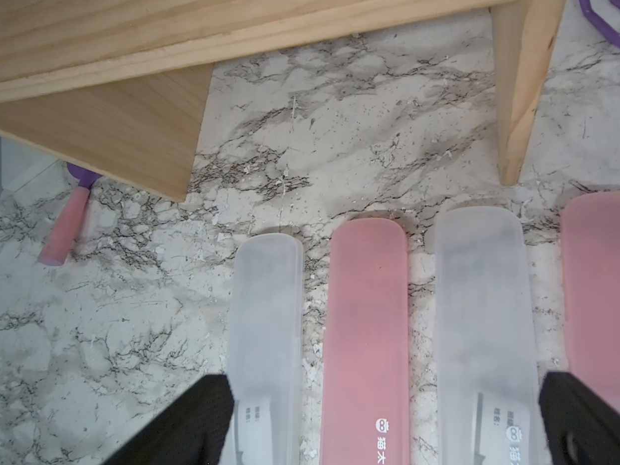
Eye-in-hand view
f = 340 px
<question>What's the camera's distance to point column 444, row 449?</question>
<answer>10.3 inches</answer>
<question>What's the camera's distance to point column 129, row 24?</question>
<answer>7.8 inches</answer>
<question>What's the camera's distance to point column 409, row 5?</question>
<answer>4.9 inches</answer>
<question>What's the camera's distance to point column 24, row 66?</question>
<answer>9.0 inches</answer>
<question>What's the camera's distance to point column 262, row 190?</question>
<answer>16.0 inches</answer>
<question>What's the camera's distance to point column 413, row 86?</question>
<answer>13.6 inches</answer>
